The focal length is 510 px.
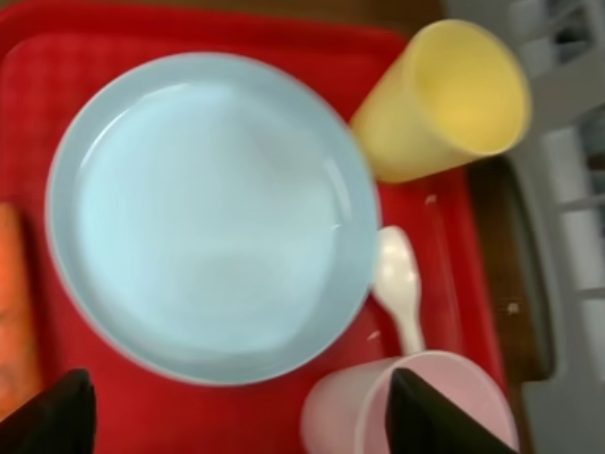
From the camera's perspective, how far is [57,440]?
73 millimetres

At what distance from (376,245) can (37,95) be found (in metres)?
0.21

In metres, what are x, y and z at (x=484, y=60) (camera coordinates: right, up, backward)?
(0.100, 0.093, -0.295)

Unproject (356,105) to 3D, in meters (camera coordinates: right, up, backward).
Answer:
(0.035, 0.082, -0.350)

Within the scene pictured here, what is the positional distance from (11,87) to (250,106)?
136 millimetres

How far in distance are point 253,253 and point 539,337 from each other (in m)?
0.20

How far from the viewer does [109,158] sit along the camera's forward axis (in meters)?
0.27

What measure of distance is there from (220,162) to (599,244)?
0.736 feet

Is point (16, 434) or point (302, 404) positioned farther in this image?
point (302, 404)

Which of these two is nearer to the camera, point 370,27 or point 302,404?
point 302,404

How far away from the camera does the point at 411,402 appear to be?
83mm

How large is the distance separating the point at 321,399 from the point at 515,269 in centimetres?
18.3

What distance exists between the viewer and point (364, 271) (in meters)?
0.30

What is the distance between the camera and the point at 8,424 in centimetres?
6.7

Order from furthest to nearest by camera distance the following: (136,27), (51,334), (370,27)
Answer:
1. (370,27)
2. (136,27)
3. (51,334)

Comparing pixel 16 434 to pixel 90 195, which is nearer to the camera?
pixel 16 434

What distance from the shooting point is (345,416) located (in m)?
0.22

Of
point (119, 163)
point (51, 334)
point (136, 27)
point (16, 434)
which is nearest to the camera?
point (16, 434)

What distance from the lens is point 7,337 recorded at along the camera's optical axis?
21.5 cm

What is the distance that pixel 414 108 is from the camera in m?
0.26

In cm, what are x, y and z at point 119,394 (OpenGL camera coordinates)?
(-9.2, -8.4, -25.0)

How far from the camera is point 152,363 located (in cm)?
24.3

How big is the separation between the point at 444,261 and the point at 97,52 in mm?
253
